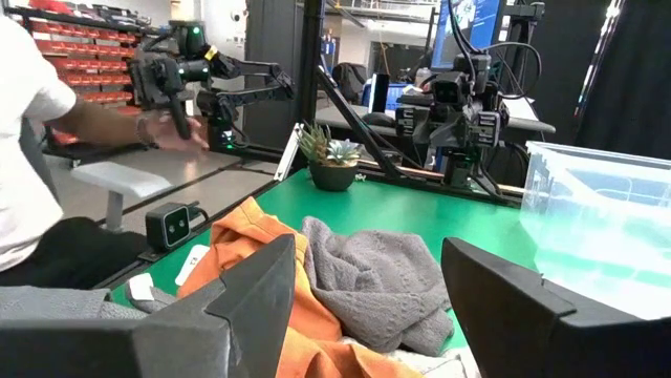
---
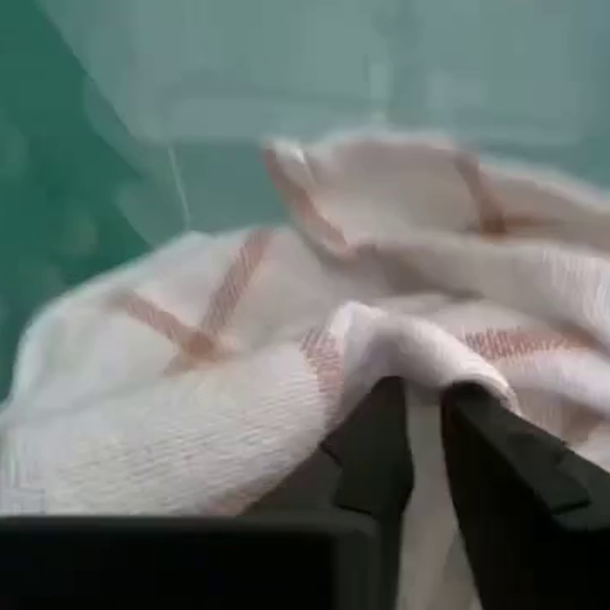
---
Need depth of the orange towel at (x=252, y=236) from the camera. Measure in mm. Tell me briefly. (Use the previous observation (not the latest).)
Approximately 313 mm.
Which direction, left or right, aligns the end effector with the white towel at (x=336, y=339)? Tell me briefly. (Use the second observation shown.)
Left, that's it.
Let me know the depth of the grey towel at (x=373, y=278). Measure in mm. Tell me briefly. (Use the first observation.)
Roughly 315 mm.
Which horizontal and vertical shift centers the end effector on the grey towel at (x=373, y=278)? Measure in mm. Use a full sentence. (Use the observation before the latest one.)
The move is 20 mm to the right and 131 mm down.
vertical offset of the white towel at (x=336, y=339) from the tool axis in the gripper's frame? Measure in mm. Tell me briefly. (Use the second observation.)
Go 12 mm up.
